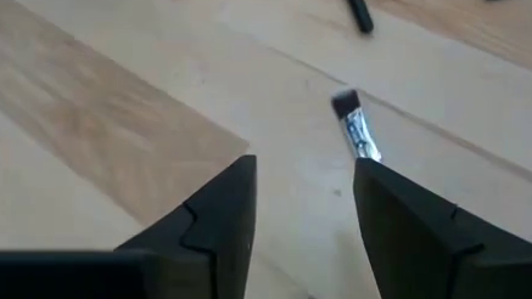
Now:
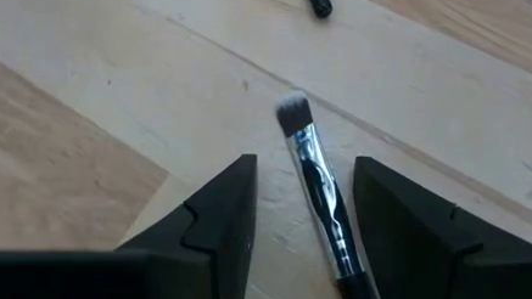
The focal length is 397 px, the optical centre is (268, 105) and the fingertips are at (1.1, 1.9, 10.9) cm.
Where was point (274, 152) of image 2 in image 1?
[328, 130]
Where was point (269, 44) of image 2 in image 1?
[325, 53]
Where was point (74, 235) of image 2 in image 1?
[183, 188]
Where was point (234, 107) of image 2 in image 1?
[298, 99]
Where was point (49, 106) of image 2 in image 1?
[160, 99]
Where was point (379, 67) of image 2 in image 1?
[412, 69]
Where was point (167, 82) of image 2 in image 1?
[247, 81]
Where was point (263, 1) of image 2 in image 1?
[319, 22]
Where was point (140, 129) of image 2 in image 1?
[227, 114]
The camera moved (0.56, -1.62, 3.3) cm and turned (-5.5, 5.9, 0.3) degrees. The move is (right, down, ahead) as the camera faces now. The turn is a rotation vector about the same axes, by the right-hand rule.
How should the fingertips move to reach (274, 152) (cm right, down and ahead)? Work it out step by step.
In image 1: (328, 130)
Lens distortion: small
With the camera's turn undone = (328, 130) rotated by (5.5, -5.9, -0.3) degrees = (287, 92)
Shift in y = 92 - 152 = -60 px
Pixels from centre = 92 - 105 = -13 px
Depth = (focal length * move down - pixels from centre * move ahead) / shift = (397 * (-1.62) - (-13) * 3.3) / (-60) = (-643.14 - (-42.9)) / (-60) = -600.24 / (-60) = 10.0 cm
Right of the camera = (x - centre x) * depth / focal length = (274 - 268) * 10.0 / 397 = 0.2 cm
Down from the camera = (y - centre y) * depth / focal length = (152 - 105) * 10.0 / 397 = 1.2 cm
Offset = (right, down, depth) - fingertips = (0.2, 1.2, 10.0) - (1.1, 1.9, 10.9) = (-0.9, -0.7, -0.9) cm
Between the fingers? yes
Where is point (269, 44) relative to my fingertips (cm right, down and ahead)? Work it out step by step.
In image 1: (325, 53)
Lens distortion: small
With the camera's turn undone = (325, 53) rotated by (5.5, -5.9, -0.3) degrees = (284, 14)
Shift in y = 14 - 44 = -30 px
Pixels from centre = 14 - 105 = -91 px
Depth = (focal length * move down - pixels from centre * move ahead) / shift = (397 * (-1.62) - (-91) * 3.3) / (-30) = (-643.14 - (-300.3)) / (-30) = -342.84 / (-30) = 11.4 cm
Right of the camera = (x - centre x) * depth / focal length = (269 - 268) * 11.4 / 397 = 0.0 cm
Down from the camera = (y - centre y) * depth / focal length = (44 - 105) * 11.4 / 397 = -1.8 cm
Offset = (right, down, depth) - fingertips = (0.0, -1.8, 11.4) - (1.1, 1.9, 10.9) = (-1.1, -3.7, 0.5) cm
Between the fingers? no
